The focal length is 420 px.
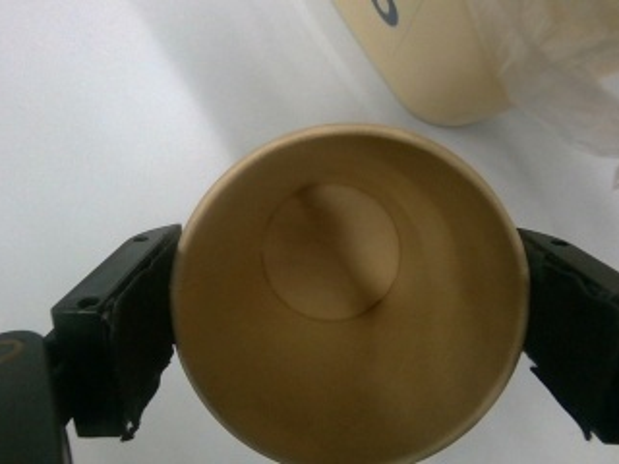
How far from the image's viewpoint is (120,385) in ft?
0.22

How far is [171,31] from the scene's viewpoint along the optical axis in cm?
17.1

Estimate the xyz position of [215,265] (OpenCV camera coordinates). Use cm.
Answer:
(-2.2, 0.8, 9.8)

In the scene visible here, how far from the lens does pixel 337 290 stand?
159mm

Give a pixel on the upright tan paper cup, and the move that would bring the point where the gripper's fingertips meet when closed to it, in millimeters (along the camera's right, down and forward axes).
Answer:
(351,290), offset (10, 16, 46)

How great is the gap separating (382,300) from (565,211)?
9.2 centimetres

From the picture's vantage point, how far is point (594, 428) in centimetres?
7.1

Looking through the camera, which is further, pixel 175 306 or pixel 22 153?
pixel 22 153

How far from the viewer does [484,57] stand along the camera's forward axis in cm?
10.0

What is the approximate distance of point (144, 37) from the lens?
0.561 feet

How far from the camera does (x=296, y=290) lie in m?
0.16

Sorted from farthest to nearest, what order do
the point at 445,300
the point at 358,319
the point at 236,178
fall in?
the point at 358,319 > the point at 445,300 > the point at 236,178

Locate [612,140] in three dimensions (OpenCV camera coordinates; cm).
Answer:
(6.0, -1.8, 8.5)

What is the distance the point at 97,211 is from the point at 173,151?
41 mm

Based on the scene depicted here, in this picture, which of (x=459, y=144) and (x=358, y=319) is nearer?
(x=358, y=319)

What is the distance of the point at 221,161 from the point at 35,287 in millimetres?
97

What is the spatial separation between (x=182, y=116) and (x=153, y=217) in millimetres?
44

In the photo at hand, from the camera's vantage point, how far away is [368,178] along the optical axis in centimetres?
12.2
